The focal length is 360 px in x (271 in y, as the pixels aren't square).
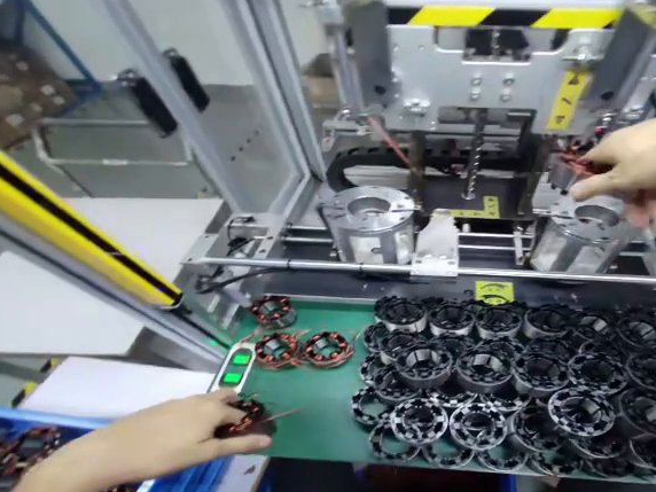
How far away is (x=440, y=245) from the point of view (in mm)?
437

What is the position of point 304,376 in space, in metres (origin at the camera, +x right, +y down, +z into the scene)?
(-0.035, 0.240, 0.494)

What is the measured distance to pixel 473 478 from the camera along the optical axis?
2.972 ft

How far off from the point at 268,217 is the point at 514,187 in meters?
0.593

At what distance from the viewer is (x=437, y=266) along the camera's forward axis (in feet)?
1.393

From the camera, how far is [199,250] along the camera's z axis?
21.43 inches

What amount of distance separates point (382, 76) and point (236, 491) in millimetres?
869

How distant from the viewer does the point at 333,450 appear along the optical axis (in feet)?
1.356

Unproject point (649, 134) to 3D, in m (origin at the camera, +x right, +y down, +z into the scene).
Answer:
(0.222, -0.105, 0.233)

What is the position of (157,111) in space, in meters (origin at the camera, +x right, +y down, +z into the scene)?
(-0.237, -0.252, 0.692)

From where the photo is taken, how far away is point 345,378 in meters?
0.475

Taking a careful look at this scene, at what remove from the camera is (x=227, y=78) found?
118.6 cm

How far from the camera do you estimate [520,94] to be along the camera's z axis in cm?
53.4

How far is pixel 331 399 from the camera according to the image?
45.6 centimetres
